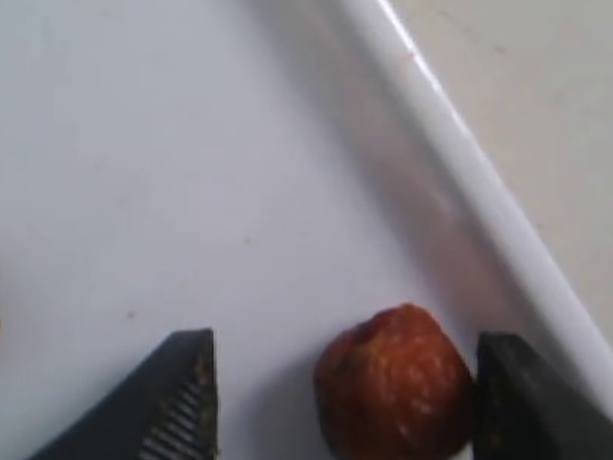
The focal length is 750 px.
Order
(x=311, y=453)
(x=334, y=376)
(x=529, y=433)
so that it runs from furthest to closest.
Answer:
1. (x=311, y=453)
2. (x=334, y=376)
3. (x=529, y=433)

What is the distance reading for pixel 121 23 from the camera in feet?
0.402

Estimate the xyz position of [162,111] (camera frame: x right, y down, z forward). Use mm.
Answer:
(-24, -20, 124)

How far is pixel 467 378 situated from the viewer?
113 mm

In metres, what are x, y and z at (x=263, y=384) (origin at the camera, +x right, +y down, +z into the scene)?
(-0.007, 0.026, 0.131)

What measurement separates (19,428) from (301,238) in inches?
2.28

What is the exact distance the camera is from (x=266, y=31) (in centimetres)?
12.2

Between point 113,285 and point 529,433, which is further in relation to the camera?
point 113,285

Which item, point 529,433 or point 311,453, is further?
point 311,453

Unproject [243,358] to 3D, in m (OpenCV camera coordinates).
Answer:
(-0.011, 0.022, 0.131)

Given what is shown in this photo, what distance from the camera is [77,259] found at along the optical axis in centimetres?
12.9

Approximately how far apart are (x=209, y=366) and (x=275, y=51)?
0.168 ft

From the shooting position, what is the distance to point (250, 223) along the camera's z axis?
0.416 feet

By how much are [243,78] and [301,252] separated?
31 millimetres

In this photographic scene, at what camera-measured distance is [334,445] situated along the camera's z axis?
0.115 meters

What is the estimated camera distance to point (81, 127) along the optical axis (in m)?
0.125

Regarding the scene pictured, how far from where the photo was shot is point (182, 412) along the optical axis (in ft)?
0.328

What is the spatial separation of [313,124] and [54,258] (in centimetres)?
4.9

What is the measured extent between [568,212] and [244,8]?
64 mm

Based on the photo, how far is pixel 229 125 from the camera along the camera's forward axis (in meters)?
0.124

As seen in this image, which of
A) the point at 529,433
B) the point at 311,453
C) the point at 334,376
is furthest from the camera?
the point at 311,453

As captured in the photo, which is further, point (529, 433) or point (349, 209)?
point (349, 209)

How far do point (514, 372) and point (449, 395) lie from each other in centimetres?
1.1
